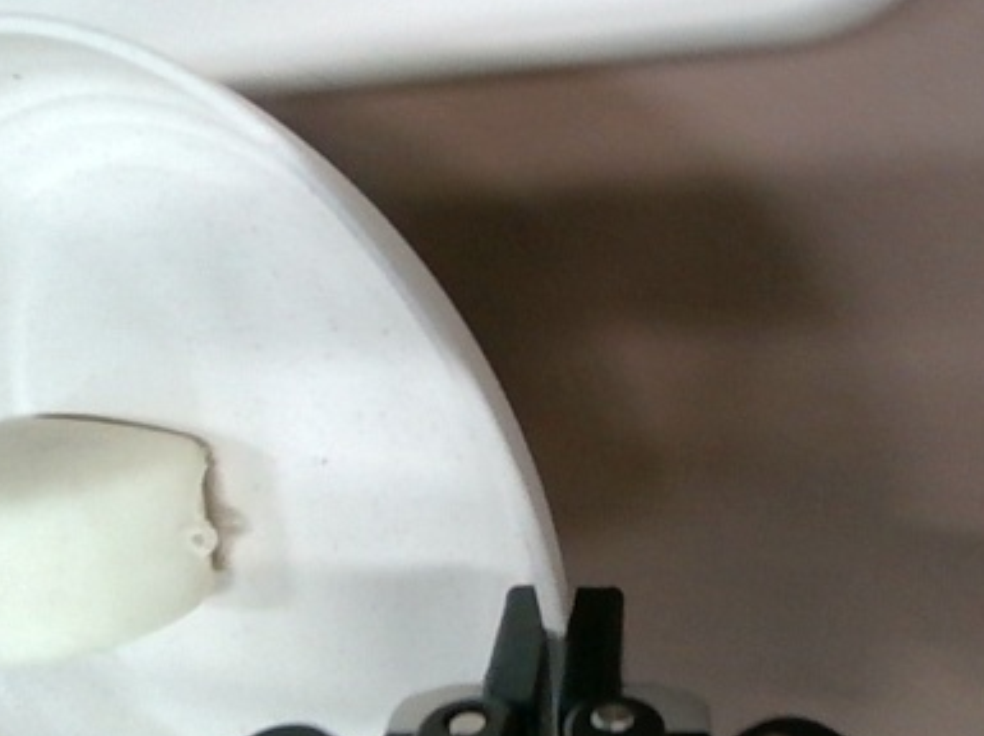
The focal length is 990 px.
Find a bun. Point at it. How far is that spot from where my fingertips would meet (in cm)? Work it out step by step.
Where the fingertips would meet: pixel (564, 642), depth ≈ 16.4 cm
Bun: pixel (49, 535), depth ≈ 17.5 cm
Forward = object depth - fingertip depth = 17.5 - 16.4 = 1.1 cm
Right of the fingertips ≈ -9.3 cm
Down from the fingertips ≈ -1.5 cm
Total distance = sqrt(forward^2 + right^2 + down^2) = sqrt(1.1^2 + (-9.3)^2 + (-1.5)^2) = 9.5 cm
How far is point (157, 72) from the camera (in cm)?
14.6
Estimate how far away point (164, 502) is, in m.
0.190
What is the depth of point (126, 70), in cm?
15.5
